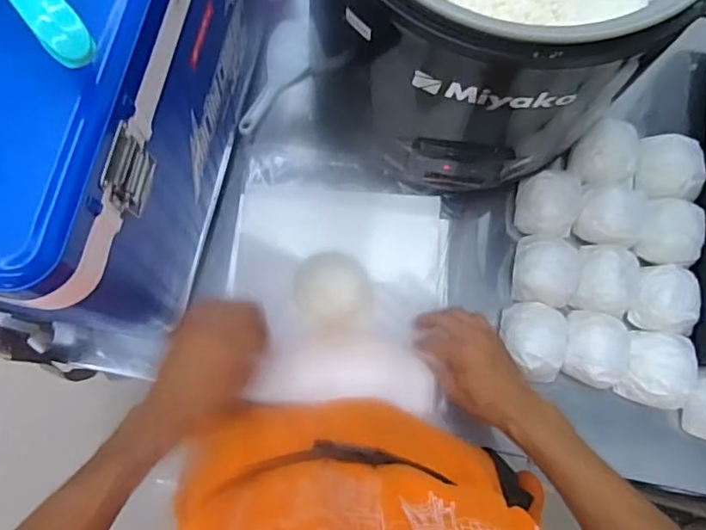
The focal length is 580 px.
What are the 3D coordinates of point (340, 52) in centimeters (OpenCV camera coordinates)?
(-1.5, -22.9, 62.7)

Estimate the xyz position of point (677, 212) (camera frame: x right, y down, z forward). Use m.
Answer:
(0.386, -0.062, 0.717)

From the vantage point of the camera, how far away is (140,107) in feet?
1.27

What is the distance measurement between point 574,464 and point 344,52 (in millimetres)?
462

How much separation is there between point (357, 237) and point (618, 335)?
322mm

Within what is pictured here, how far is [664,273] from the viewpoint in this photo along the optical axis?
71.2 centimetres

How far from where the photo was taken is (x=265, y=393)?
1.950 feet

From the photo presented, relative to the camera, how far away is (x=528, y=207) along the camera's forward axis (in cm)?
72.6

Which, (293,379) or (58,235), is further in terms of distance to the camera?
(293,379)

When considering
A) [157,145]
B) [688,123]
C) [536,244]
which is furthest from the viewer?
[688,123]

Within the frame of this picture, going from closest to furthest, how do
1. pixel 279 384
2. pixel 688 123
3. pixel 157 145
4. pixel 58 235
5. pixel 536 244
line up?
pixel 58 235, pixel 157 145, pixel 279 384, pixel 536 244, pixel 688 123

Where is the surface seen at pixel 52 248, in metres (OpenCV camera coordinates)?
(-0.184, -0.010, 0.346)

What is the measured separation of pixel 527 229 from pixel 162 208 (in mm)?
449

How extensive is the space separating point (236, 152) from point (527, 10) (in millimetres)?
374

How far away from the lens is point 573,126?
0.68 meters

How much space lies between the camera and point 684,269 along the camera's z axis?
0.71 metres

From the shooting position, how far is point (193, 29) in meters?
0.46

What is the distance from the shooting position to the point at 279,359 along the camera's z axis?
23.78 inches

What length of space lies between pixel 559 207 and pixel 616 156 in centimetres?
11.3

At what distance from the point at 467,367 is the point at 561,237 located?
0.24m

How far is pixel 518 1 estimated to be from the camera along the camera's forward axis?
22.98 inches

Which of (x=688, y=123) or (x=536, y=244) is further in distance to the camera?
(x=688, y=123)

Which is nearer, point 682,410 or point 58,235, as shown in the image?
point 58,235
